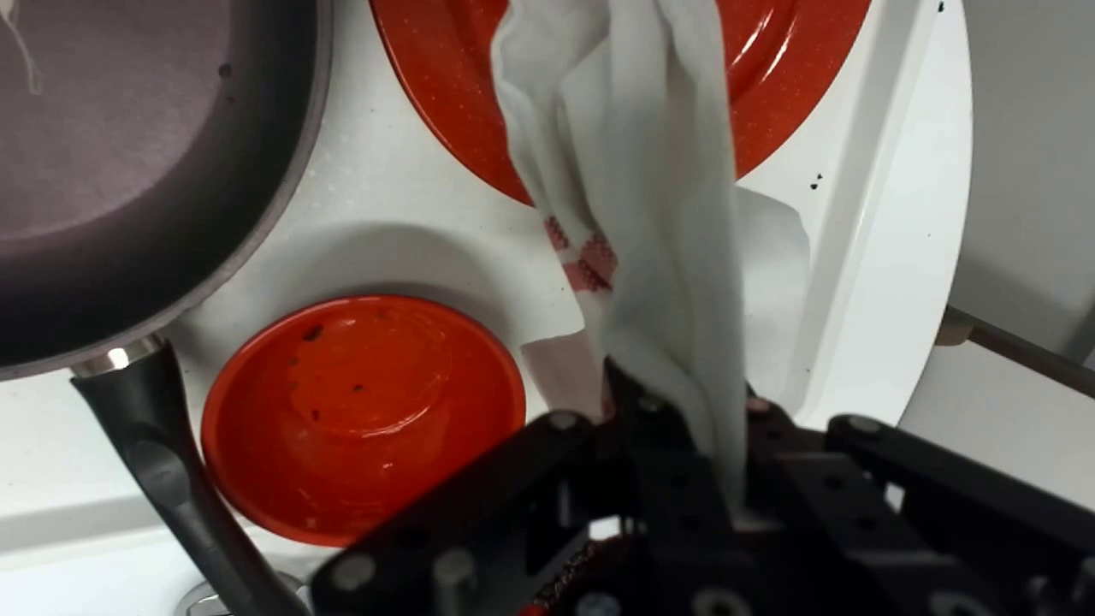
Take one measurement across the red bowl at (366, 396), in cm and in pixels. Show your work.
Physical size ~ 15.4 cm
Edges: (223, 493), (475, 322)
Size in pixels = sqrt((475 - 223)**2 + (493 - 322)**2) = 305 px
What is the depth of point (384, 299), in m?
0.29
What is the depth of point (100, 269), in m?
0.28
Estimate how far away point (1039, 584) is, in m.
0.10
